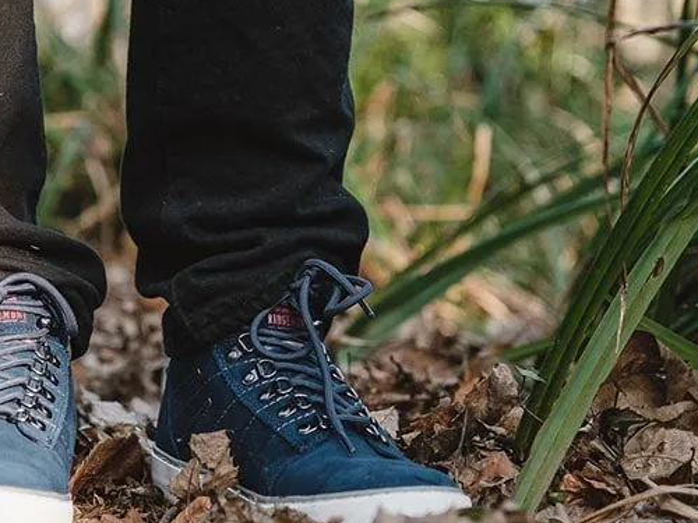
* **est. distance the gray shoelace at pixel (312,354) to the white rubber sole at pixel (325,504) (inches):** 4
